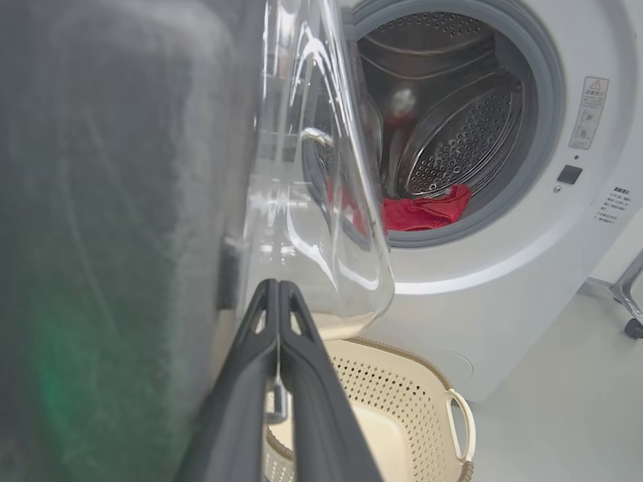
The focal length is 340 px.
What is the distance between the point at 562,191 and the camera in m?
0.46

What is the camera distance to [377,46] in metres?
0.69

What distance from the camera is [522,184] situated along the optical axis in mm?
461

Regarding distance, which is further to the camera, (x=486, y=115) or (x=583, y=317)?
(x=583, y=317)

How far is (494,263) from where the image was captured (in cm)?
51.3

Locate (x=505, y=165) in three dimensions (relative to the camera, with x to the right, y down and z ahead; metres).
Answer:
(0.244, -0.100, 0.477)

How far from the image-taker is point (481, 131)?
74.4cm

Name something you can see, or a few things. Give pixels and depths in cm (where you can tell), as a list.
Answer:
- bowl (325, 201)
- caster (636, 331): 102.9 cm

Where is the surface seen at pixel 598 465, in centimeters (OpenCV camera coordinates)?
(51.7, 41.7, 63.0)

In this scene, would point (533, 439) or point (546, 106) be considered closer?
point (546, 106)

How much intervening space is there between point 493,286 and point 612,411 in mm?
552

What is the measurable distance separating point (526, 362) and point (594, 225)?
504 mm

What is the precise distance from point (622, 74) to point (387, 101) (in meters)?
0.42

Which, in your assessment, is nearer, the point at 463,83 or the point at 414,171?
the point at 463,83

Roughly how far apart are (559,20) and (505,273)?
307 millimetres

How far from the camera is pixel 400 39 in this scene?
0.68 metres

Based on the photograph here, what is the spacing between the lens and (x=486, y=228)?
0.50 meters

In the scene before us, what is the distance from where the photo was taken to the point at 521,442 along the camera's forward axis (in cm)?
63.5
